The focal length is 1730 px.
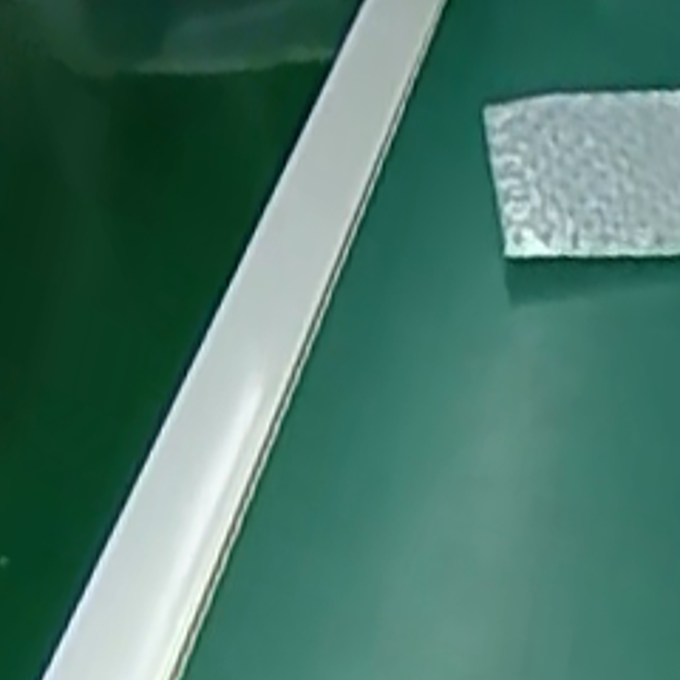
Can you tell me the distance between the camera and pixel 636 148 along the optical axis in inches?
28.36

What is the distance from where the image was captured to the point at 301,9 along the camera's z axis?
3.210 feet

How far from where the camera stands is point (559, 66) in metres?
0.769

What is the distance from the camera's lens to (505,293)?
0.664 m

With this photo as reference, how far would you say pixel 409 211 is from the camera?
2.301 feet

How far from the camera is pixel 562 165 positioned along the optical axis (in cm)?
70.5
